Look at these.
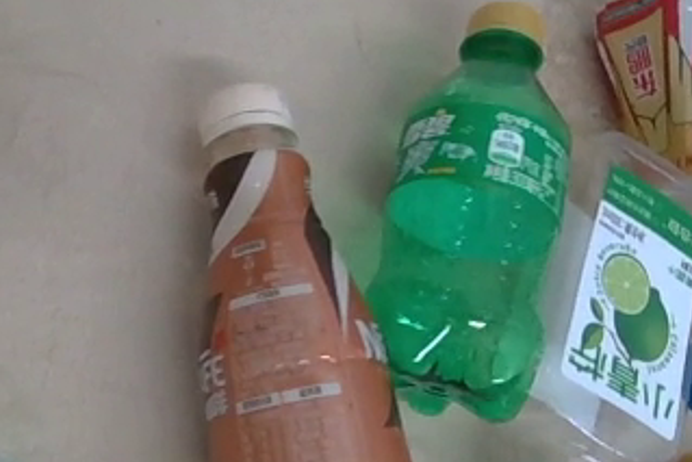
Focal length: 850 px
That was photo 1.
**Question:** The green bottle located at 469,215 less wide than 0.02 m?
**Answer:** Nope

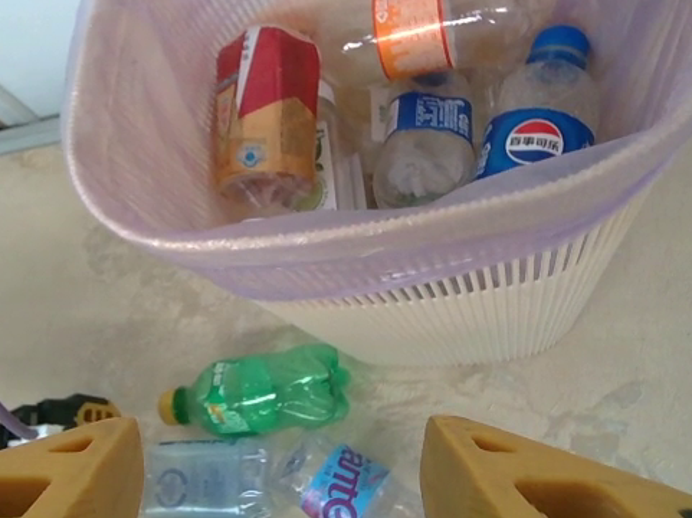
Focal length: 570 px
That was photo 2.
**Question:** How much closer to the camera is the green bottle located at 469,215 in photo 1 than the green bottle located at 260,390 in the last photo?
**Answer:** 0.145 m

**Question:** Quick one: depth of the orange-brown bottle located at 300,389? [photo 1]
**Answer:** 0.237 m

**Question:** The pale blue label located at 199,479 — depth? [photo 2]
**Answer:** 0.417 m

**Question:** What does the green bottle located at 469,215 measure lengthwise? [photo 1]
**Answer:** 0.159 m

